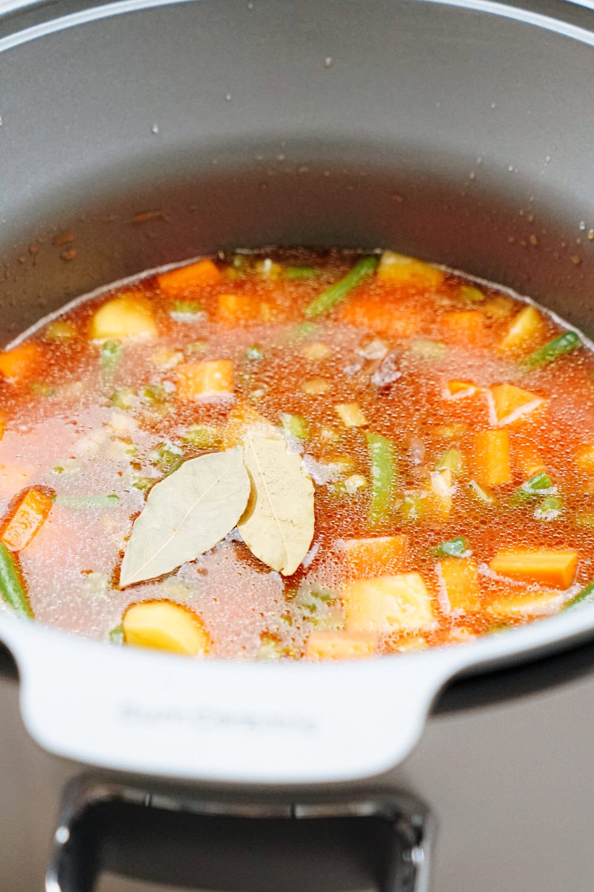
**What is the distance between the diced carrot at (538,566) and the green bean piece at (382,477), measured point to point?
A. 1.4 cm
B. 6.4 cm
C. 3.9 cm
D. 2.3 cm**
B. 6.4 cm

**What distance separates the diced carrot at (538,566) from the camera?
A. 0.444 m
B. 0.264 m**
A. 0.444 m

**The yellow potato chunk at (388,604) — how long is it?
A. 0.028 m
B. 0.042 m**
A. 0.028 m

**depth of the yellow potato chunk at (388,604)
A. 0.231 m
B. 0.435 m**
B. 0.435 m

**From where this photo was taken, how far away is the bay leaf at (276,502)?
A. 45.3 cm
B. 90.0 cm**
A. 45.3 cm

